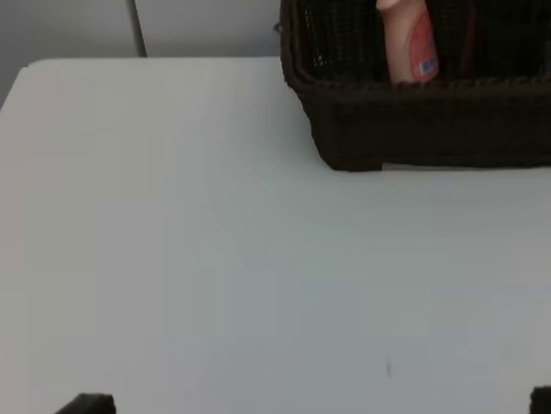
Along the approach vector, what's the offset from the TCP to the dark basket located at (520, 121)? 39.1 cm
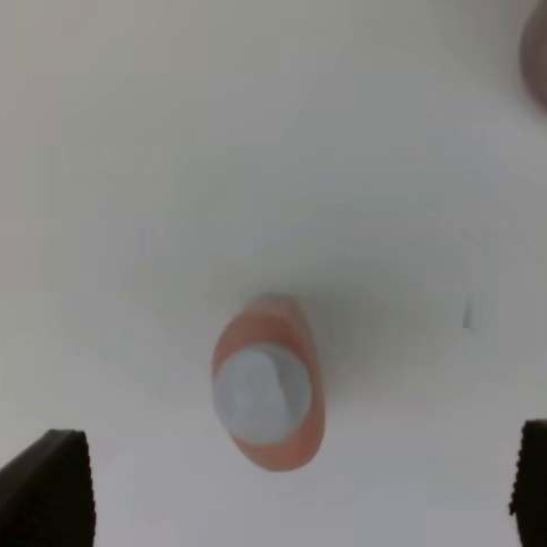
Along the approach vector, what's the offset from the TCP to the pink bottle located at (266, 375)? 6.3 cm
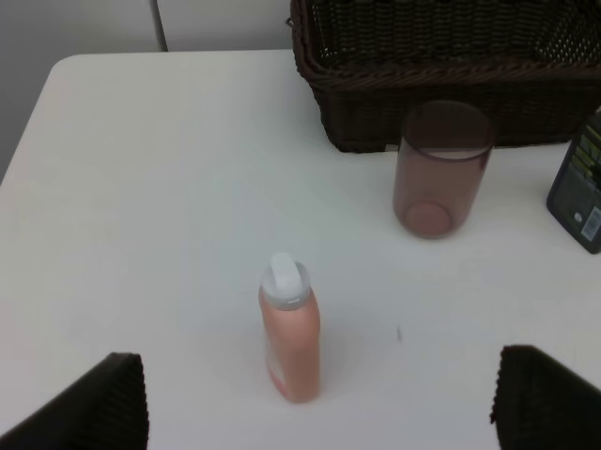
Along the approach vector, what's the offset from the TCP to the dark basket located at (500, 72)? 36.4 cm
